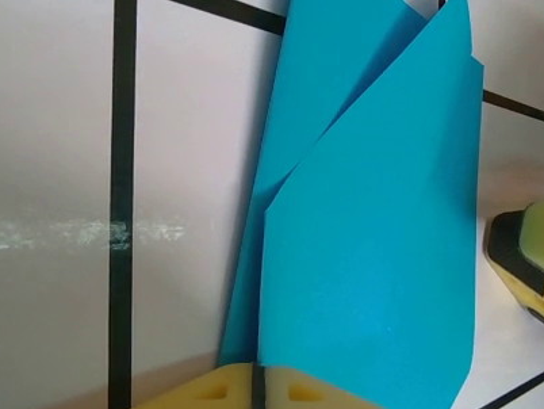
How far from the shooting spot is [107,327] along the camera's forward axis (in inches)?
3.15

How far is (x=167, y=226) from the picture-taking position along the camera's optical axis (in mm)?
88

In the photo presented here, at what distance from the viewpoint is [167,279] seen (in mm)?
88

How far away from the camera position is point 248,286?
9.8 cm

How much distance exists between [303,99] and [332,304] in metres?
0.042

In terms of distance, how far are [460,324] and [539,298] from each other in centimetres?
3.6

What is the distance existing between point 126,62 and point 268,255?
0.137 feet

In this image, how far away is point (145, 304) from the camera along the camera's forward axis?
0.085 m

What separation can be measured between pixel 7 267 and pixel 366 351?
0.262 feet

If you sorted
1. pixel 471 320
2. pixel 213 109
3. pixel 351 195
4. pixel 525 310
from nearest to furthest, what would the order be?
pixel 213 109 < pixel 351 195 < pixel 471 320 < pixel 525 310

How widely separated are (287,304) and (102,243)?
0.039 metres

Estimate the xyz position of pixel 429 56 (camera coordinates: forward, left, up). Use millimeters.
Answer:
(136, -40, 37)

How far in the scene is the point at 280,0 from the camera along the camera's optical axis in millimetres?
106

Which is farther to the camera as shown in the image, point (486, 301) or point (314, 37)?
point (486, 301)

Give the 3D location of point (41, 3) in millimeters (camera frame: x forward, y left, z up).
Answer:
(72, 32, 28)

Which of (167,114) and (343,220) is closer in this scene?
(167,114)

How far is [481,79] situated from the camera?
15.9 cm

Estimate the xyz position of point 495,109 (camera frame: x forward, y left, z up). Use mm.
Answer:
(178, -74, 31)

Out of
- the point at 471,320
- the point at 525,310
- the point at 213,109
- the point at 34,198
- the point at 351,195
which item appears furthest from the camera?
the point at 525,310

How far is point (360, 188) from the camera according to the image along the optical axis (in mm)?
118

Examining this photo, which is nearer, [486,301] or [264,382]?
[264,382]

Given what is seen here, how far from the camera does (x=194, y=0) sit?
91 mm
